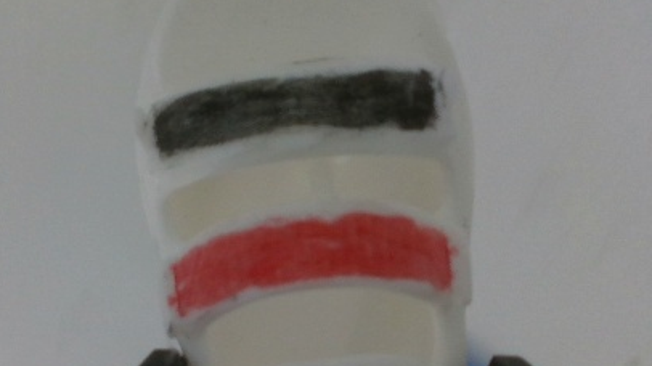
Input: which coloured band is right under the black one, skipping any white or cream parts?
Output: the red one
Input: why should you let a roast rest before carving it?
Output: resting lets the juices settle back into the meat so less runs out when you cut it.
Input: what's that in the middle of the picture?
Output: a rounded white object with coloured bands
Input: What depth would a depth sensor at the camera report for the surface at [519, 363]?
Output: The depth is 11.5 cm.
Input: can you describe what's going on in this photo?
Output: it's a slightly blurry close-up of a rounded white object against a plain pale background. it has a black band and a red band across it that look hand-coloured, with cream areas between them. small dark bits, probably the gripper's tips, poke in at the bottom edge.
